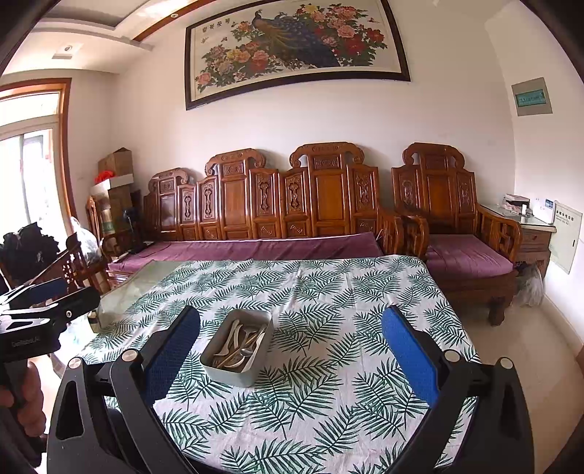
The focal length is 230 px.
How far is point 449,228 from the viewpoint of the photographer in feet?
4.306

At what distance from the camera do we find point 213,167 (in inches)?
64.72

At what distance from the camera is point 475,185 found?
3.982 feet

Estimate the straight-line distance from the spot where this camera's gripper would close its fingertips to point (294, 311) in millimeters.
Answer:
529

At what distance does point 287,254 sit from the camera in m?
1.293

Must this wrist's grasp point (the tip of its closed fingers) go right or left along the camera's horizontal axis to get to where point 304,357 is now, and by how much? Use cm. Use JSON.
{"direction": "right", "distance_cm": 3.1}

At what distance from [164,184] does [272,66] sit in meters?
1.374

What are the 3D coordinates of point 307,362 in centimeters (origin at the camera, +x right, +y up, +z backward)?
(3.7, -25.9, -45.1)

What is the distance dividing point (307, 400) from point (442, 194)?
1.556 m

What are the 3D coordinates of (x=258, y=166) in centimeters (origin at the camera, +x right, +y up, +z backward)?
(-23.2, 58.8, -157.0)

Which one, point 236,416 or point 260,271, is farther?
point 260,271

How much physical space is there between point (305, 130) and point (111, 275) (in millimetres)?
1922

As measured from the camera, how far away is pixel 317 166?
1.485 meters

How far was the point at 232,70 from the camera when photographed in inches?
53.04

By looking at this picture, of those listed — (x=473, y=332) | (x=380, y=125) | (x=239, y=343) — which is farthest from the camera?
(x=380, y=125)

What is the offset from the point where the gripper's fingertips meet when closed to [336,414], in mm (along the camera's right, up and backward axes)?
(82, -268, -188)

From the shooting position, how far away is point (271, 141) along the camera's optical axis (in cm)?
152.8

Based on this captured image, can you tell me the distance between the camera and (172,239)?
1.834 m

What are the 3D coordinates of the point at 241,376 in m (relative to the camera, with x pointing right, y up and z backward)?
(-0.096, -0.253, -0.377)

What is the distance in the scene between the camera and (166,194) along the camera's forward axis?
179.3 centimetres

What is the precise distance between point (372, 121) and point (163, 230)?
1969mm

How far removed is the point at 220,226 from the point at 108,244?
104.6 centimetres

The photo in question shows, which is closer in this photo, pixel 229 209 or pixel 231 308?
pixel 231 308

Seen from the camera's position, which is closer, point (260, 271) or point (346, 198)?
point (260, 271)

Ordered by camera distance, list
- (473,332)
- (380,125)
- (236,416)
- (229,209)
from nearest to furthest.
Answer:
1. (236,416)
2. (473,332)
3. (380,125)
4. (229,209)

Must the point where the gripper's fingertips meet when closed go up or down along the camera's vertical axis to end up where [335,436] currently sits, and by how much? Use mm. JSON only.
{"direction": "down", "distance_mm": 286}

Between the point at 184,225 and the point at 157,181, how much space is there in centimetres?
54.5
